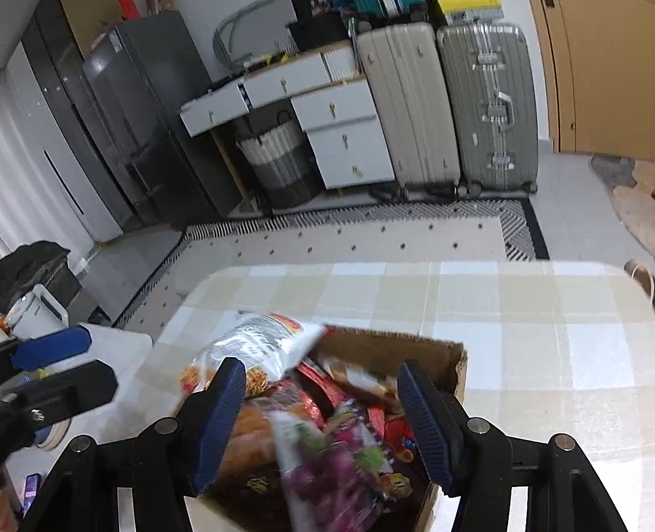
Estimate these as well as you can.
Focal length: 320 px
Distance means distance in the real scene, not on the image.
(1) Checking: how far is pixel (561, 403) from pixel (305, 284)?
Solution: Around 37.1 centimeters.
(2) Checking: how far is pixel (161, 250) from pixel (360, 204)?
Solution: Around 145.9 centimeters.
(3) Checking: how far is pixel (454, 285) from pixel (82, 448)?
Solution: Around 38.2 centimeters.
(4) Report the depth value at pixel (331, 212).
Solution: Depth: 161.5 centimeters.
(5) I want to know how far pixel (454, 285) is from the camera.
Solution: Depth: 36.4 centimeters.
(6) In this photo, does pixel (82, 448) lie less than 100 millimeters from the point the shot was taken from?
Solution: yes
